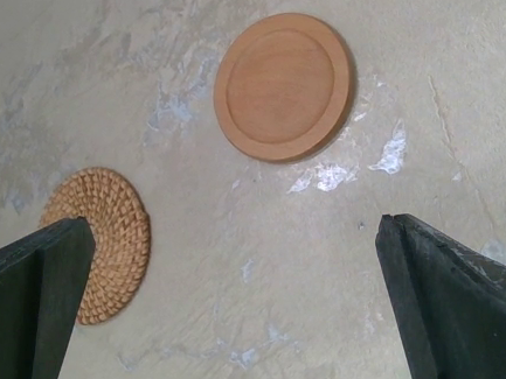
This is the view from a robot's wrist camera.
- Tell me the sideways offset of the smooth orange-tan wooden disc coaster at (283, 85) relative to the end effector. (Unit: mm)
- Probably 20 millimeters to the right.
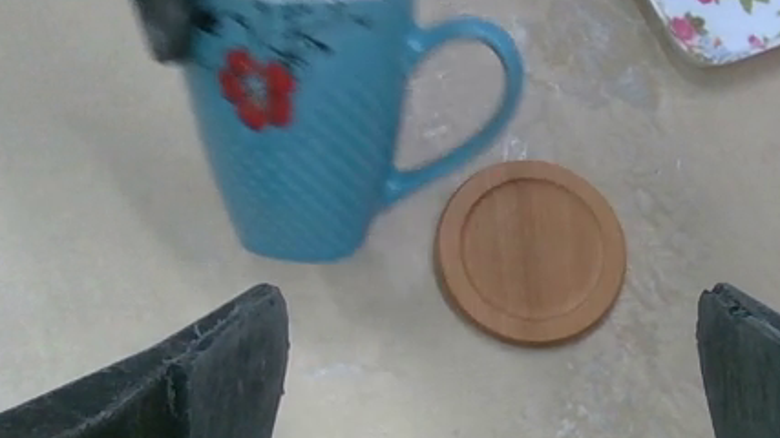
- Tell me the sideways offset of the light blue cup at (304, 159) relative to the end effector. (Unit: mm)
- Probably 63 millimeters to the left.
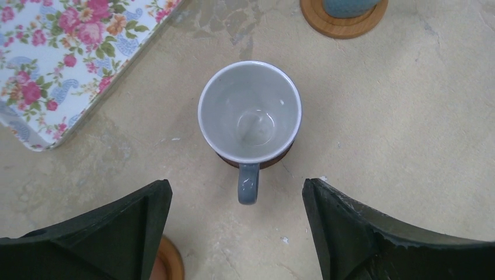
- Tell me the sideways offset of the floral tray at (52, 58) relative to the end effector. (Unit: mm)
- Probably 218 millimeters to the left.
